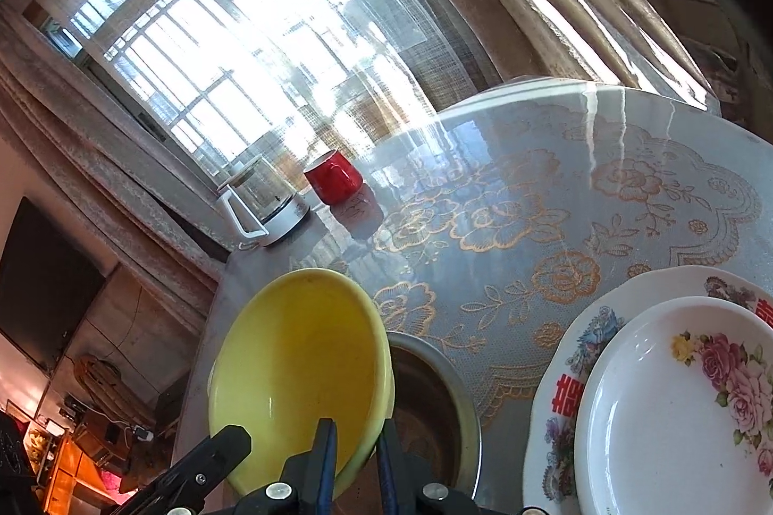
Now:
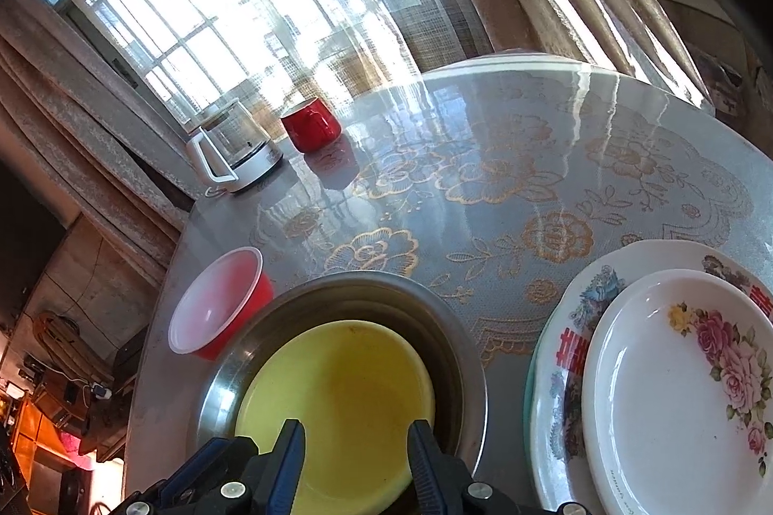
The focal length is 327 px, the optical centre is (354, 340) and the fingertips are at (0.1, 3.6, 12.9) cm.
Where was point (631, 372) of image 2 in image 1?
[631, 409]
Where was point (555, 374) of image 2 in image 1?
[550, 420]
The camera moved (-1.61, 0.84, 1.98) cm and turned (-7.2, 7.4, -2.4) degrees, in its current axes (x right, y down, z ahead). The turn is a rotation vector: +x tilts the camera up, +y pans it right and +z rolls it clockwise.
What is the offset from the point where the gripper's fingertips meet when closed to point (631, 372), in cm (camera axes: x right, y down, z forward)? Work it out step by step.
Same point in image 1: (631, 409)
Lens distortion: too large to triangulate
Estimated depth ≈ 11.5 cm
Right of the camera ≈ 13.4 cm
Down from the camera ≈ 1.6 cm
From the fingertips = (right, down, depth) - fingertips = (13.4, 1.6, 11.5) - (0.1, 3.6, 12.9) = (13.3, -2.0, -1.4) cm
If I closed now, would that point be between the fingertips? no
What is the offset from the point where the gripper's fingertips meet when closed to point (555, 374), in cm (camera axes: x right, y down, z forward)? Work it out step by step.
Same point in image 1: (550, 420)
Lens distortion: large, but it has little effect on this depth
Without the rotation = (550, 420) rotated by (7.2, -7.4, 2.4) degrees = (490, 380)
Parallax in x = 490 - 555 = -65 px
Pixels from centre = 490 - 354 = 136 px
Depth = (focal length × move right - pixels from centre × move ahead) / parallax = (327 × (-1.61) - 136 × 1.98) / (-65) = (-526.47 - 269.28) / (-65) = -795.75 / (-65) = 12.2 cm
Right of the camera ≈ 8.7 cm
Down from the camera ≈ 1.5 cm
From the fingertips = (right, down, depth) - fingertips = (8.7, 1.5, 12.2) - (0.1, 3.6, 12.9) = (8.6, -2.1, -0.7) cm
If I closed now, would that point be between the fingertips? no
